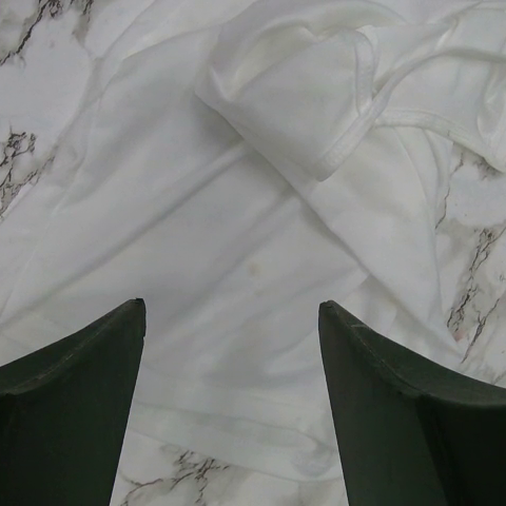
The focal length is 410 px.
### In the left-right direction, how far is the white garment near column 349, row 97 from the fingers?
right: 4.9 cm

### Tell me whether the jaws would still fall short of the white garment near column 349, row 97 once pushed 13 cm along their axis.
nope

